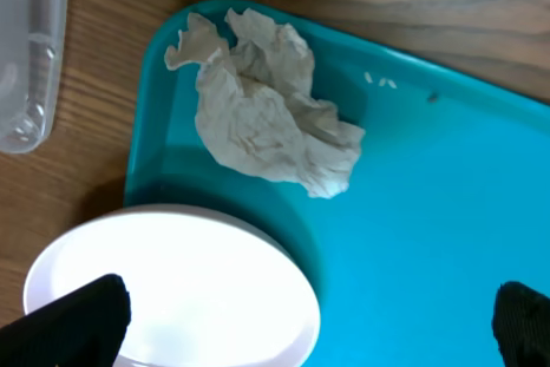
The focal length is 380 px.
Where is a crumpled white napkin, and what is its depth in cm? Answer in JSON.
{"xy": [269, 106], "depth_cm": 16.4}
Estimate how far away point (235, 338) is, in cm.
28.6
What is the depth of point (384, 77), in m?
0.20
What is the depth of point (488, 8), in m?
0.18
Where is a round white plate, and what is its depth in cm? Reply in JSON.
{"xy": [169, 289], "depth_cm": 26.5}
